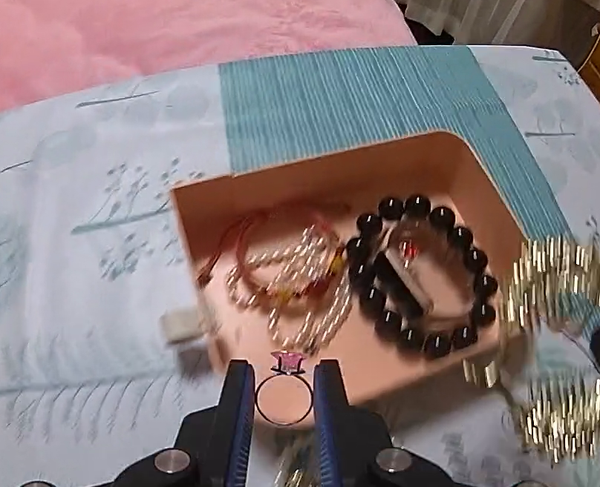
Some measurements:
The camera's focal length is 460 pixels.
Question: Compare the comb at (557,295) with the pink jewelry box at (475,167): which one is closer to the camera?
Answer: the comb

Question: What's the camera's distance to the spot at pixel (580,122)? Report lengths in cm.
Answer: approximately 35.3 cm

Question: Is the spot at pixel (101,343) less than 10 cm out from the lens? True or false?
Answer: false

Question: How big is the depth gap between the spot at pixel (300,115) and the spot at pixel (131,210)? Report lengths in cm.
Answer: approximately 4.8 cm

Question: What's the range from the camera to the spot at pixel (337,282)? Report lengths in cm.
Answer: approximately 25.7 cm

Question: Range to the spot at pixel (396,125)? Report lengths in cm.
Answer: approximately 32.7 cm

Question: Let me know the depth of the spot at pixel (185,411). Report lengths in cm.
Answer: approximately 22.2 cm

